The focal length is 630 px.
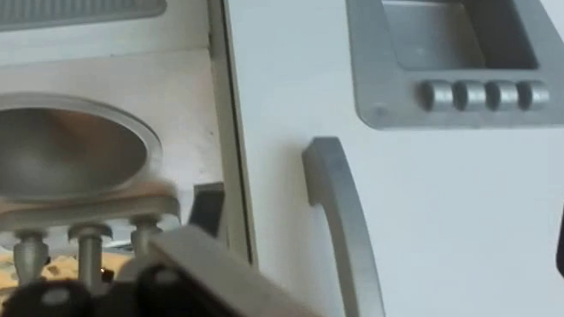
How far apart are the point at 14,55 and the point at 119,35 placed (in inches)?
2.29

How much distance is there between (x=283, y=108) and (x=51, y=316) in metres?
0.219

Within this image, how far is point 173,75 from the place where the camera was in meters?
0.374

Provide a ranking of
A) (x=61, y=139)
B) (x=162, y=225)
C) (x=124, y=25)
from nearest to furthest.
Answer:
(x=124, y=25) < (x=61, y=139) < (x=162, y=225)

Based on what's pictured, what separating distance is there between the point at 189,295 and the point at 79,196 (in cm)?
43.1

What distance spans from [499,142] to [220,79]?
0.156 m

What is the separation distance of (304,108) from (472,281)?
0.110 m

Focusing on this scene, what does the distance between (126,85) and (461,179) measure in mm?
203

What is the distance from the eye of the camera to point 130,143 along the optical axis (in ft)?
1.508

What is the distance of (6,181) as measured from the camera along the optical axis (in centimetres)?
47.9

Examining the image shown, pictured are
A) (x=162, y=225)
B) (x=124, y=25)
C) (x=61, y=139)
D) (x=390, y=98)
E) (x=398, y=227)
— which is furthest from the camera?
(x=162, y=225)

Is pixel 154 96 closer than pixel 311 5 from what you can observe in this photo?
No

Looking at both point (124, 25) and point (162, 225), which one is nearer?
point (124, 25)

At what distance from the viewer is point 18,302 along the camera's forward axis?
101 mm

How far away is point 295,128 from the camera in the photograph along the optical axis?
0.302m

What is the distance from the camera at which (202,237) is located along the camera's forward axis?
126mm

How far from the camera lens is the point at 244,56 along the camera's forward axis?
319mm

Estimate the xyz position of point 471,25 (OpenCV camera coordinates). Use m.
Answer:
(0.121, -0.086, 0.399)

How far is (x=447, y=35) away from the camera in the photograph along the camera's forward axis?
39.2cm

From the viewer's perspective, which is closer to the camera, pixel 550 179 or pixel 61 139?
pixel 550 179

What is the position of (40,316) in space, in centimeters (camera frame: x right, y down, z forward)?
(-3.7, 2.4, 9.7)

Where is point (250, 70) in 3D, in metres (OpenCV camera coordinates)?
(-0.016, -0.045, 0.315)

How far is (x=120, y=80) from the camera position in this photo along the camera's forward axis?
1.217 ft
